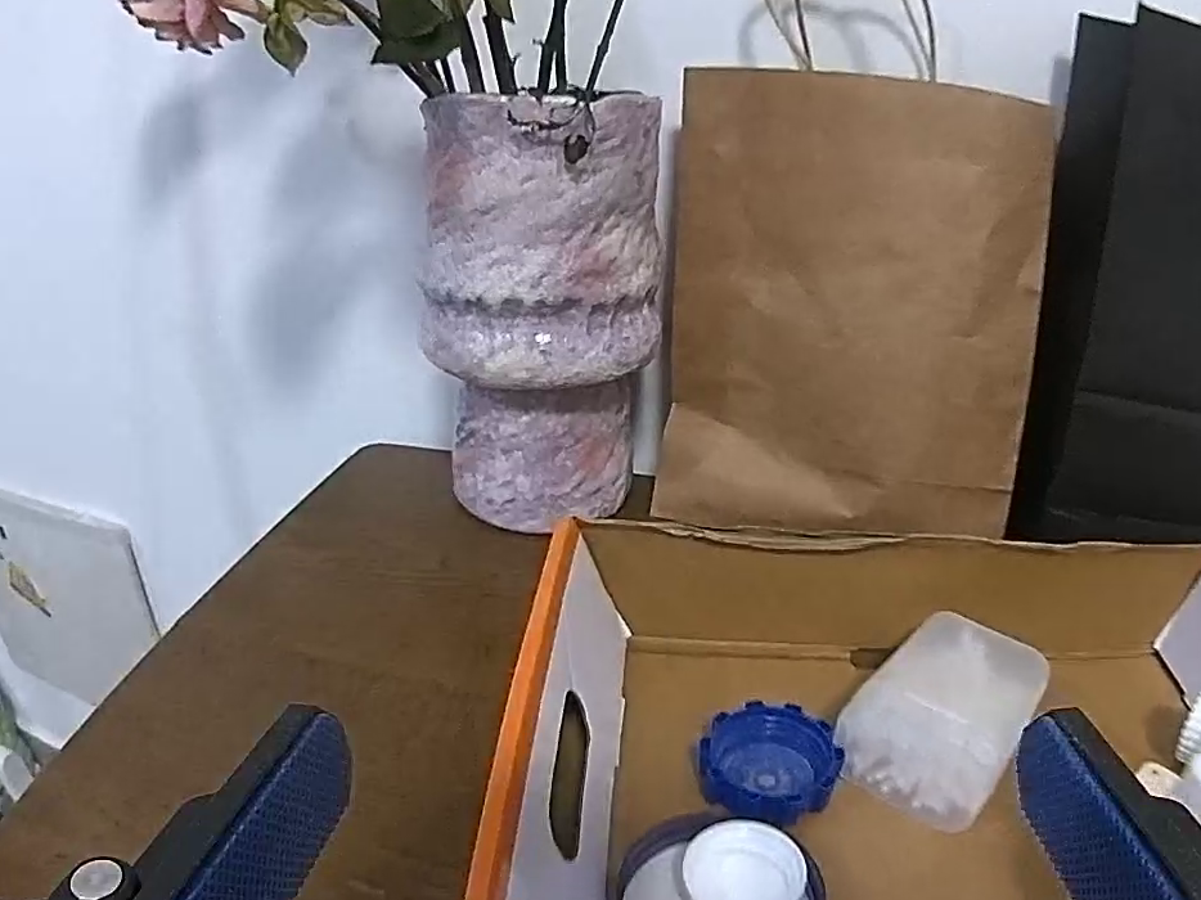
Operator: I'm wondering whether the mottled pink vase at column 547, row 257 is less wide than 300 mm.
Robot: yes
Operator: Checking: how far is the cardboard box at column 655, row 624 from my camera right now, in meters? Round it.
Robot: around 0.35 m
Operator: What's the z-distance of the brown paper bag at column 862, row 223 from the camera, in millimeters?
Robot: around 383 mm
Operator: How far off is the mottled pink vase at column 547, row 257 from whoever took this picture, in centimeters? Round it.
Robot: around 35 cm
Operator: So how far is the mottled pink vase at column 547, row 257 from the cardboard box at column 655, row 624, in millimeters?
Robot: around 174 mm
